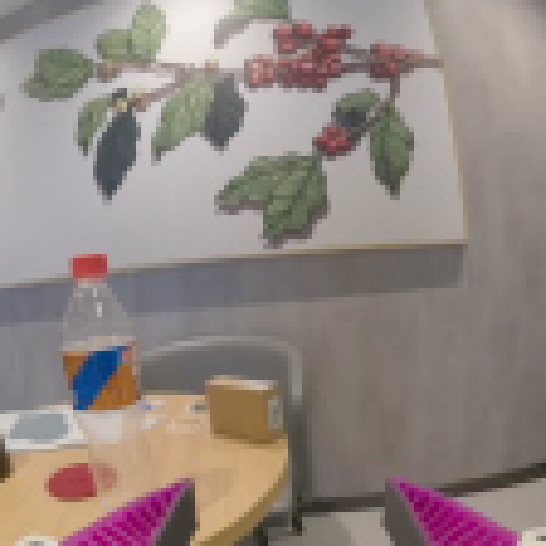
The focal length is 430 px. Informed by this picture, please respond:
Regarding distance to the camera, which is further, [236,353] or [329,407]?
[329,407]

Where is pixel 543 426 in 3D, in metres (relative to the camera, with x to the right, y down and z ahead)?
(1.176, 0.632, 1.488)

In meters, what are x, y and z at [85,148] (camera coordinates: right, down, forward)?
(-0.713, -0.491, 1.473)

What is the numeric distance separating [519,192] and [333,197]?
0.740 meters

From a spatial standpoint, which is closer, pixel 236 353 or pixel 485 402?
pixel 236 353

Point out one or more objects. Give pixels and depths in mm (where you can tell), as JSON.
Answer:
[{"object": "grey chair", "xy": [216, 363], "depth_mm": 1376}, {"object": "clear plastic bottle", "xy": [95, 338]}, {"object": "round wooden table", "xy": [21, 504], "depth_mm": 356}, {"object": "brown cardboard box", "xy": [241, 407], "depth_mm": 538}]

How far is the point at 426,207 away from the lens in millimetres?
1423

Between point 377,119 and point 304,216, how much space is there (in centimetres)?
44.0

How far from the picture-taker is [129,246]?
58.50 inches

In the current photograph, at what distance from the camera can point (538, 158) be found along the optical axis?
1.422 meters

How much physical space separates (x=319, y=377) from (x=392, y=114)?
98.8 cm

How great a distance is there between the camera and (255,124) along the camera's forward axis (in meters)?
1.435

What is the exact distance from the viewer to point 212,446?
52.1cm

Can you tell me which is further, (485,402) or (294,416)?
(485,402)

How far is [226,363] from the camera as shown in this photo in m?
1.366

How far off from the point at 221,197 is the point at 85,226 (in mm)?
533

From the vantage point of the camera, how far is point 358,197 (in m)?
1.433

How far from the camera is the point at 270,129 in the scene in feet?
4.701
